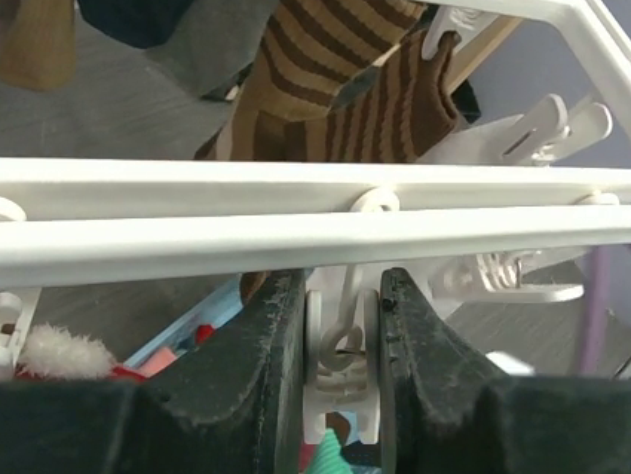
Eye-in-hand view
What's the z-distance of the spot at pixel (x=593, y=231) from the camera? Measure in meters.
approximately 0.147 m
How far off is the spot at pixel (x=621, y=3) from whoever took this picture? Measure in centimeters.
approximately 70.7 cm
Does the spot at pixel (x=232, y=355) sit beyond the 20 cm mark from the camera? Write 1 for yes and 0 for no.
0
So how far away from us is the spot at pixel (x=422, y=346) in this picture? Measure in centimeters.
approximately 9.4 cm
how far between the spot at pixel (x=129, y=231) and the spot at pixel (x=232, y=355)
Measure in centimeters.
approximately 2.6 cm
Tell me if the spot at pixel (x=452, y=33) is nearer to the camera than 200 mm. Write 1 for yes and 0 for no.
0
